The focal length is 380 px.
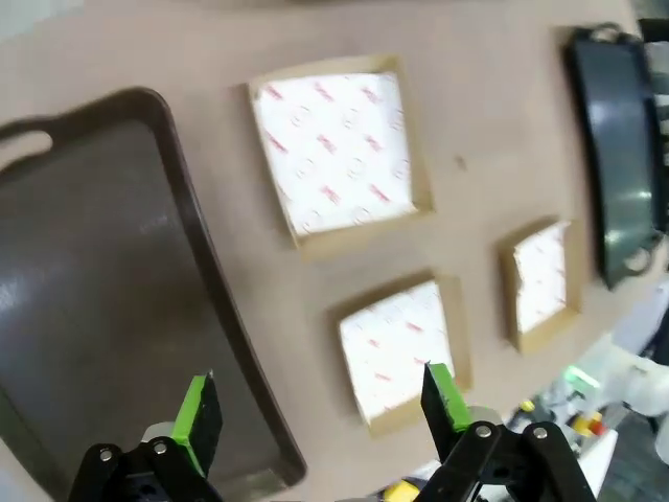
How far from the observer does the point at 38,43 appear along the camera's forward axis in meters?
0.214

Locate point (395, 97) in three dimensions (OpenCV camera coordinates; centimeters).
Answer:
(6.1, -14.5, 31.8)

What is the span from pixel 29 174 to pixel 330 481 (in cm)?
43.8

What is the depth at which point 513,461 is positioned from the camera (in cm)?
8.3

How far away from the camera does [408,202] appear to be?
0.349 m

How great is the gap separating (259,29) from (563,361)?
60.1 cm

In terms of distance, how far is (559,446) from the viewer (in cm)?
7.7

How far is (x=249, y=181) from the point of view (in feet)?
0.992

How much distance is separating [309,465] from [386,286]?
216 mm

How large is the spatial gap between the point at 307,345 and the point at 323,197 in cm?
13.7

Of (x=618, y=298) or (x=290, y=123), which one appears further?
(x=618, y=298)

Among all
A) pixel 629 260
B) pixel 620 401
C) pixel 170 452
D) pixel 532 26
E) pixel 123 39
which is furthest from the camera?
pixel 620 401

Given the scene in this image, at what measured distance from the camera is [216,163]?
11.46 inches

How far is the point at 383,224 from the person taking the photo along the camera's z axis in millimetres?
348

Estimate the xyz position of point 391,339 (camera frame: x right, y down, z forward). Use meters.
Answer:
(0.064, 0.081, 0.373)

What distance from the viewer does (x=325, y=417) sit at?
0.369m

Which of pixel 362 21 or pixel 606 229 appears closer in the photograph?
pixel 362 21

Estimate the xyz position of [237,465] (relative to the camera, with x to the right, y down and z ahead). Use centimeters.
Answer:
(-9.3, 21.4, 34.4)

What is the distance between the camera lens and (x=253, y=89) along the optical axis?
281mm

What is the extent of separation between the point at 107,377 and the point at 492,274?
16.31 inches

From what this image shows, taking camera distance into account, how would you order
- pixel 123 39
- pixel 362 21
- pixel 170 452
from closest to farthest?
pixel 170 452
pixel 123 39
pixel 362 21

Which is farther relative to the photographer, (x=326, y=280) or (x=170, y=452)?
(x=326, y=280)

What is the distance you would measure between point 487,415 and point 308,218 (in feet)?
0.815
